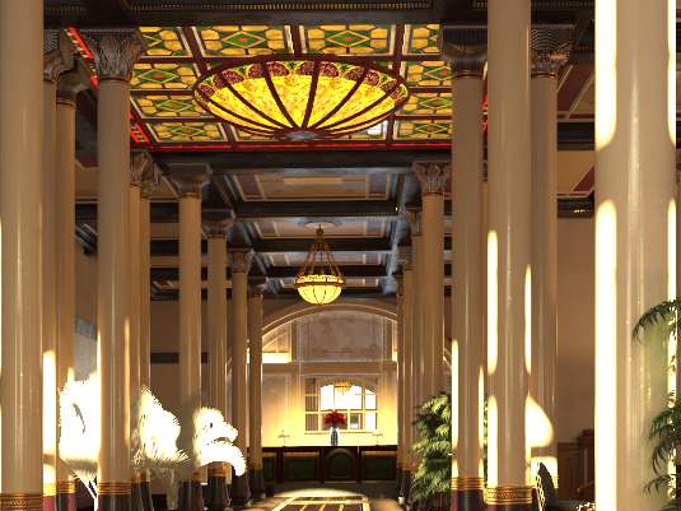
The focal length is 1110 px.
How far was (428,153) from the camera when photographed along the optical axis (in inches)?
739

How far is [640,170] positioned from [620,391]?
952mm

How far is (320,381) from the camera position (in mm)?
33995

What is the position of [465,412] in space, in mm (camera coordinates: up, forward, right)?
(-1718, 12104, 1402)

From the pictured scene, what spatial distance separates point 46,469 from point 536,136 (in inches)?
256

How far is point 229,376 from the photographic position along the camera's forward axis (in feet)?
112

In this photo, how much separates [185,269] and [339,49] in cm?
530

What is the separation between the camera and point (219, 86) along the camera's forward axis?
1502 centimetres

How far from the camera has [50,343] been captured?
1239cm

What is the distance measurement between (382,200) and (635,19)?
17468 mm

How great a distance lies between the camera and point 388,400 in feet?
111

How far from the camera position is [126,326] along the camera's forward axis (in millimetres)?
12432

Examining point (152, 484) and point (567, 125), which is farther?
point (152, 484)

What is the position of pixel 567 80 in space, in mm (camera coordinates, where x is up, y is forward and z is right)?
(2321, 15583, 3049)

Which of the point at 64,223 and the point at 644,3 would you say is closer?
the point at 644,3

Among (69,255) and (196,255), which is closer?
(69,255)

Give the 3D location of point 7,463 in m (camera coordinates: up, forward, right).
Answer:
(-1.64, 8.72, -2.63)

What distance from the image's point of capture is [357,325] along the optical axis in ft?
112

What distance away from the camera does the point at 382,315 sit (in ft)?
112

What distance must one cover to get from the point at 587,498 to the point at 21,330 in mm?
15706

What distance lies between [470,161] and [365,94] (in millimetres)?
2908

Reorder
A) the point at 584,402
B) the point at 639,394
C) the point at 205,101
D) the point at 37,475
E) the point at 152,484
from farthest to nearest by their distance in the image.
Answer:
the point at 152,484, the point at 584,402, the point at 205,101, the point at 37,475, the point at 639,394

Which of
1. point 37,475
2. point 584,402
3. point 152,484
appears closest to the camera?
point 37,475
